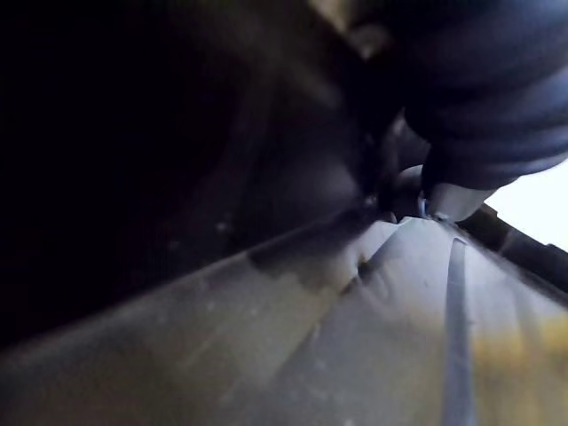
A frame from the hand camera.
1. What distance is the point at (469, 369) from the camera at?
about 9.6 centimeters
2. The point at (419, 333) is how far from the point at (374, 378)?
about 3.3 centimeters
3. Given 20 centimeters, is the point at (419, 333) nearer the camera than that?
yes
